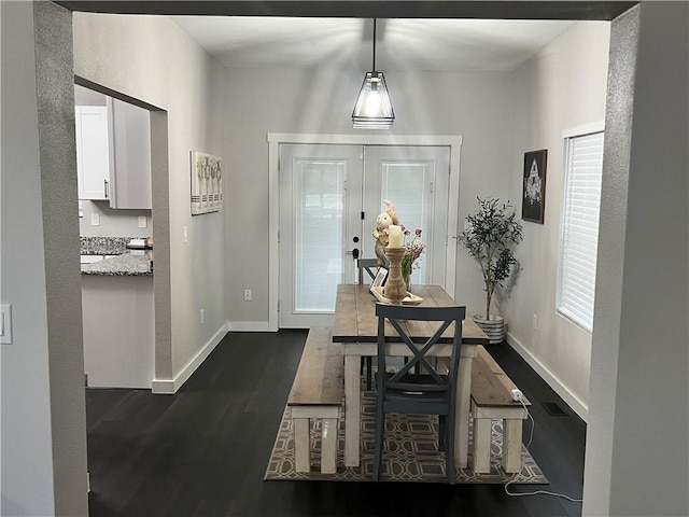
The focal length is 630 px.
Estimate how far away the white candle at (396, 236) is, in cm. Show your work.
Edge pixels: (395, 225), (395, 248)
Physical size ≈ 13.5 cm
Size in pixels = 248 - 225 = 23 px
Depth = focal length * physical size / size in pixels = 630 * 13.5 / 23 = 369.8 cm
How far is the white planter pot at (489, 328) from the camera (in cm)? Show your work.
Edge pixels: (472, 320), (504, 320)
Physical size ≈ 29.9 cm
Size in pixels = 504 - 472 = 32 px
Depth = focal length * physical size / size in pixels = 630 * 29.9 / 32 = 588.7 cm
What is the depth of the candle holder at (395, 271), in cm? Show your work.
Edge pixels: (395, 247), (395, 303)
Physical size ≈ 34.1 cm
Size in pixels = 303 - 247 = 56 px
Depth = focal length * physical size / size in pixels = 630 * 34.1 / 56 = 383.6 cm
